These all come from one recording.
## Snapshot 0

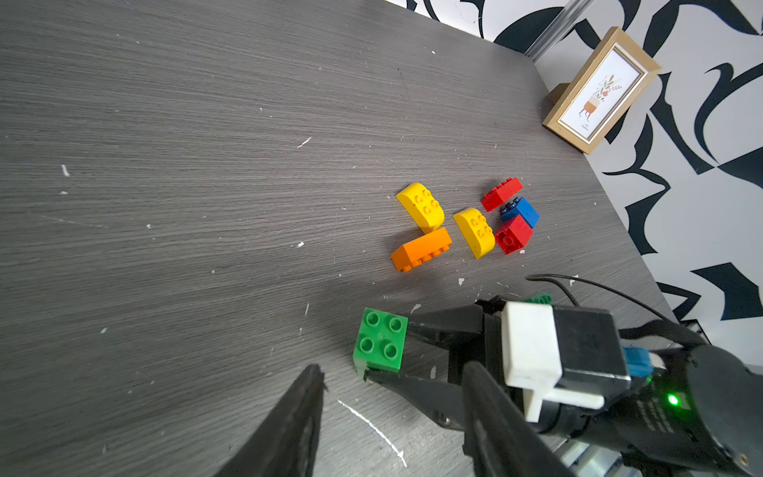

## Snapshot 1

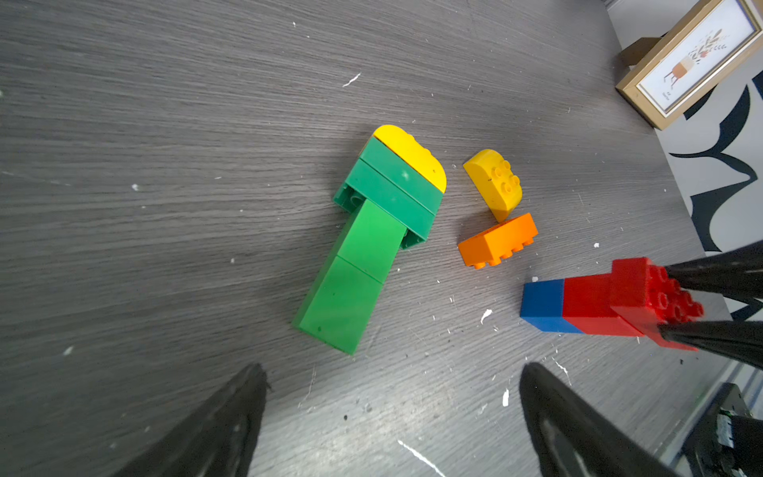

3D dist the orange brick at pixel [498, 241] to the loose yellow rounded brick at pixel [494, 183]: 0.059 m
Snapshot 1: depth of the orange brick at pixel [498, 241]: 0.202 m
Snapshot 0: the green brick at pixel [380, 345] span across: 0.031 m
